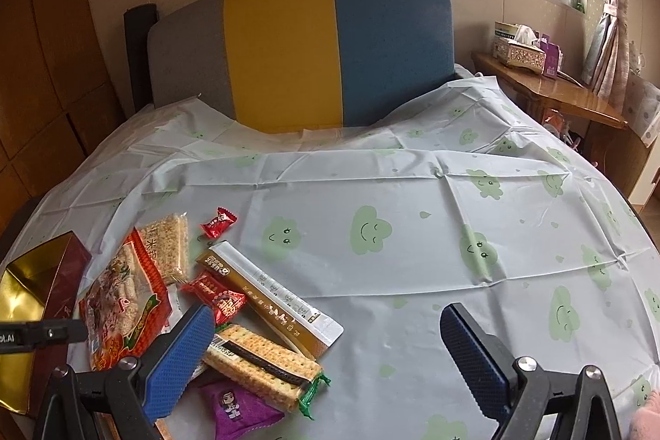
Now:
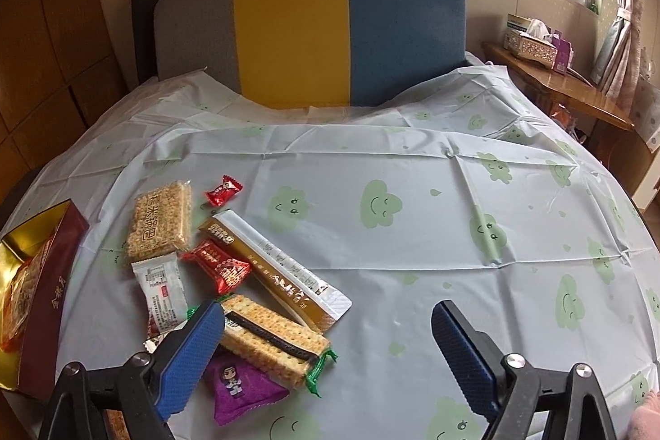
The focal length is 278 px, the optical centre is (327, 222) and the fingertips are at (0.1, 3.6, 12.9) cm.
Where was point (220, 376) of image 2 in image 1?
[219, 401]
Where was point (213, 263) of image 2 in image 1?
[210, 295]
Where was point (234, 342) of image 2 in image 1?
[231, 370]
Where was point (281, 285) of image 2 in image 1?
[276, 315]
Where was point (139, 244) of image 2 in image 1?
[140, 276]
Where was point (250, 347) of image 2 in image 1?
[245, 374]
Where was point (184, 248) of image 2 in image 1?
[182, 280]
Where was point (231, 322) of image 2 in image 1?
[228, 351]
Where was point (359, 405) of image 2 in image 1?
[352, 425]
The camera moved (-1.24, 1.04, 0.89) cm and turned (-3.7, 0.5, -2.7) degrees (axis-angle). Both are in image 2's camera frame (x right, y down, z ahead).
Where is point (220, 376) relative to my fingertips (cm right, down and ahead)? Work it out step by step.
In image 1: (219, 401)
Lens distortion: too large to triangulate
Estimated depth ≈ 15.5 cm
Right of the camera ≈ -7.1 cm
Down from the camera ≈ 10.3 cm
From the fingertips = (right, down, depth) - fingertips = (-7.1, 10.3, 15.5) - (0.1, 3.6, 12.9) = (-7.2, 6.7, 2.6) cm
Would the fingertips close on that exact spot? no
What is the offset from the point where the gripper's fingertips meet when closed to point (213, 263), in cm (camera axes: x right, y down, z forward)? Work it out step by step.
In image 1: (210, 295)
Lens distortion: small
Corrected for the turn = (210, 295) rotated by (3.7, -0.5, 2.7) degrees = (206, 271)
Shift in y = 271 - 263 = 8 px, too small to triangulate
Estimated depth ≈ 22.6 cm
Right of the camera ≈ -9.9 cm
Down from the camera ≈ 3.6 cm
From the fingertips = (right, down, depth) - fingertips = (-9.9, 3.6, 22.6) - (0.1, 3.6, 12.9) = (-10.0, 0.0, 9.7) cm
Would the fingertips close on that exact spot? no
